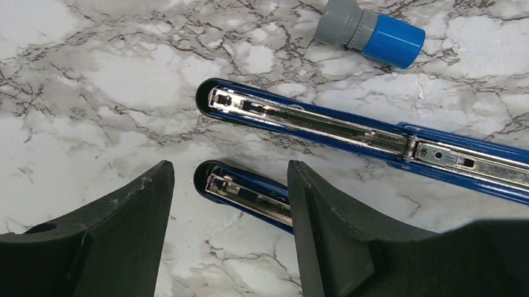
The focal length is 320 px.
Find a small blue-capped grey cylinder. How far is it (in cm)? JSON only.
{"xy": [352, 29], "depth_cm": 19.7}
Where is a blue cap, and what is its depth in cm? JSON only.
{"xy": [393, 46], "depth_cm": 19.8}
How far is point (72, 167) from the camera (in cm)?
26.6
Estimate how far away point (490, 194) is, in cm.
21.0
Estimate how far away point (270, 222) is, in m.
0.214
